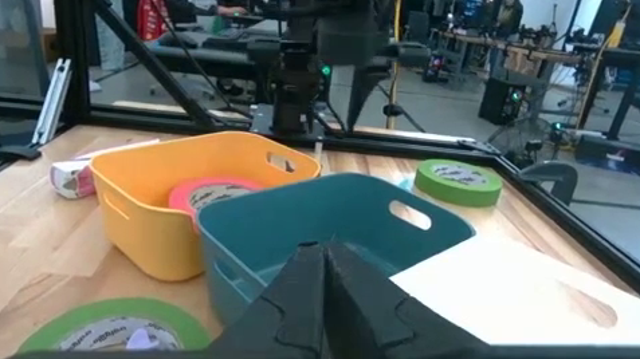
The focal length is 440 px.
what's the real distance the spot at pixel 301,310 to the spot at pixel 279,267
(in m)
Roughly 0.344 metres in a straight line.
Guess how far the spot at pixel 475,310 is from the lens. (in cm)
That's 27.0 centimetres.
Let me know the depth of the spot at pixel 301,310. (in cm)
Somewhere near 6.8 centimetres.
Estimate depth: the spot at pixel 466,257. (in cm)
32.3 centimetres or so.
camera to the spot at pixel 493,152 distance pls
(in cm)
81.4 centimetres, roughly.
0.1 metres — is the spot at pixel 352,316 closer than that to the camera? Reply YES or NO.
YES
